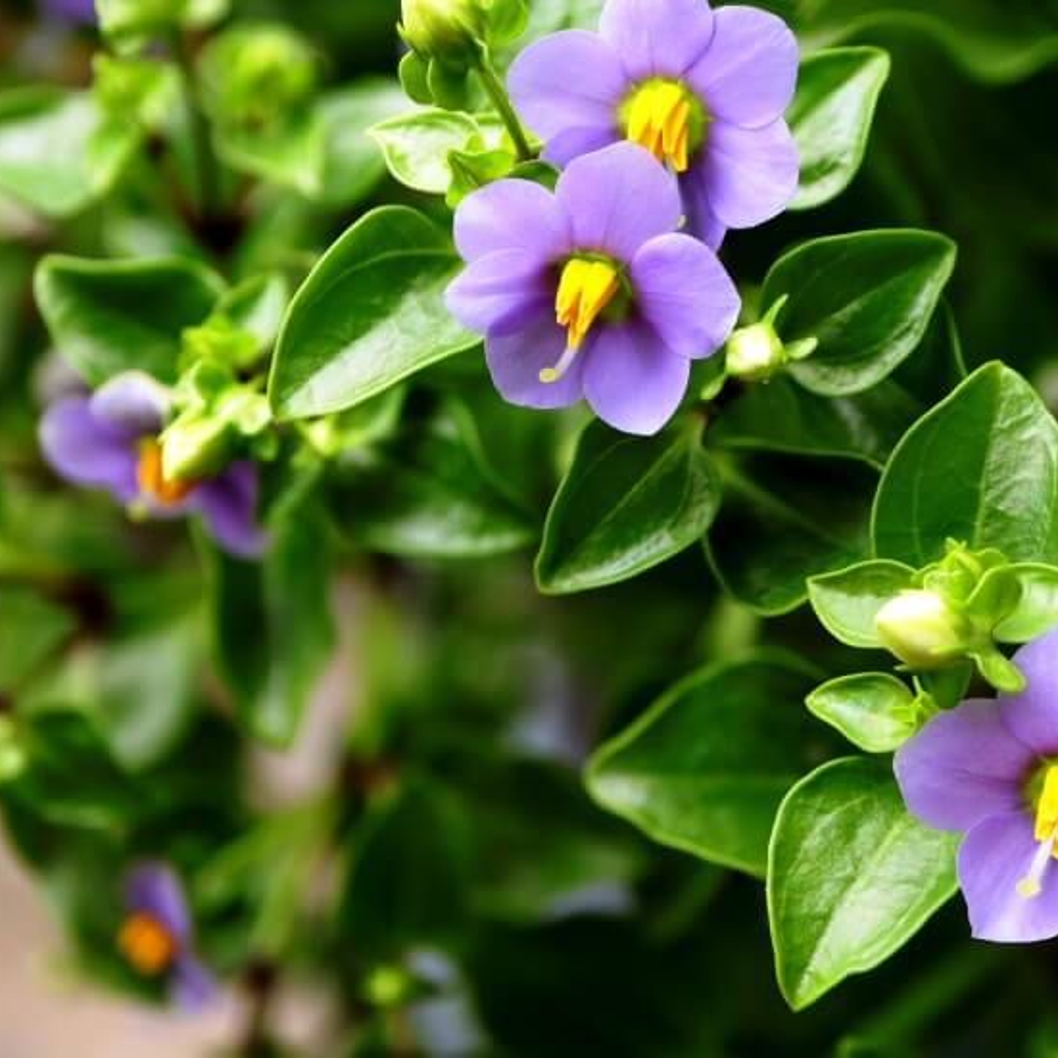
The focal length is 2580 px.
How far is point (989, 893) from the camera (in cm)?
29.2
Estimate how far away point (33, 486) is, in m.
0.471
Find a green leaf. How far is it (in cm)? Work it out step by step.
Pixel: (849, 876)
Edges: (805, 1007), (888, 761)
Size in pixels = √((888 − 805)² + (1007 − 761)²) = 260 px
Real size ≈ 3.0 cm
Distance from the camera = focal length × real size / size in pixels = 2580 × 3.0 / 260 = 29.8 cm
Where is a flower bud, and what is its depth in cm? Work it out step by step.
Pixel: (922, 630)
Edges: (874, 615), (968, 644)
Size in pixels = √((968 − 874)² + (644 − 615)²) = 98 px
Real size ≈ 1.1 cm
Distance from the camera = focal length × real size / size in pixels = 2580 × 1.1 / 98 = 29.0 cm
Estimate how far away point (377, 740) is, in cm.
44.2
